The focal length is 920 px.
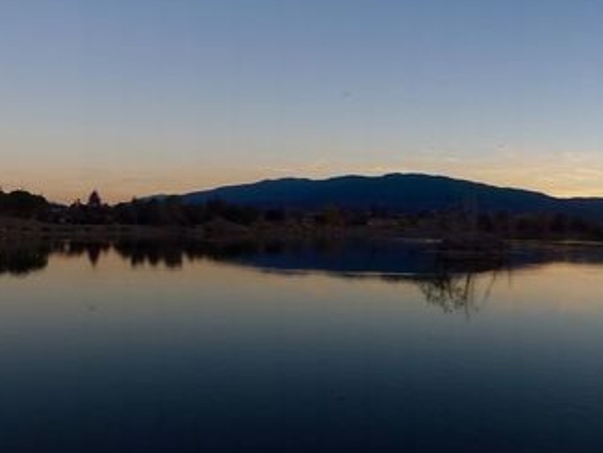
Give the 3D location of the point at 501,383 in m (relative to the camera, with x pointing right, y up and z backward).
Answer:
(2.85, -2.23, -12.91)

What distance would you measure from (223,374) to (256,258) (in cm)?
3619

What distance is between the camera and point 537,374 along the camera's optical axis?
1363 centimetres

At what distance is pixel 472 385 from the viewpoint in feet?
41.9

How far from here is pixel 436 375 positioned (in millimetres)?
13484

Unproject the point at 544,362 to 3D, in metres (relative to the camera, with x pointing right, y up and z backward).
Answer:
(3.94, -2.21, -14.69)

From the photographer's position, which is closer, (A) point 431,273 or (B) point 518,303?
(B) point 518,303

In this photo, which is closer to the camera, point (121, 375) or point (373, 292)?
point (121, 375)

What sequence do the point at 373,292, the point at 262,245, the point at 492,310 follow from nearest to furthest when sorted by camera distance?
the point at 492,310
the point at 373,292
the point at 262,245

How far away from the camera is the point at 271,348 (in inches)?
638

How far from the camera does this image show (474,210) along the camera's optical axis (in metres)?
69.5

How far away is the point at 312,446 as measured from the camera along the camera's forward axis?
943 cm

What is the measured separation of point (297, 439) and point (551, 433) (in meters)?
2.79

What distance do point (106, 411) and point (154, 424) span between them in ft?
3.18

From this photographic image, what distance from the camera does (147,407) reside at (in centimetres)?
1122

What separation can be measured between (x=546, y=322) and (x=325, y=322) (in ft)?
16.5

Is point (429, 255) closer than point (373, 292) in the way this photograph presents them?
No

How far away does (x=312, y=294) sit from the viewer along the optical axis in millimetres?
26839

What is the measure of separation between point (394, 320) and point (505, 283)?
12941 millimetres

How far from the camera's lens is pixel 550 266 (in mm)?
43310

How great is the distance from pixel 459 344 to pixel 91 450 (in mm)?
8916

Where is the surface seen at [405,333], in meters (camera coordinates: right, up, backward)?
(2.08, -2.13, -18.25)

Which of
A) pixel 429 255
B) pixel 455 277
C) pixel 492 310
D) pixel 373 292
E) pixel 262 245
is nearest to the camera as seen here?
pixel 492 310
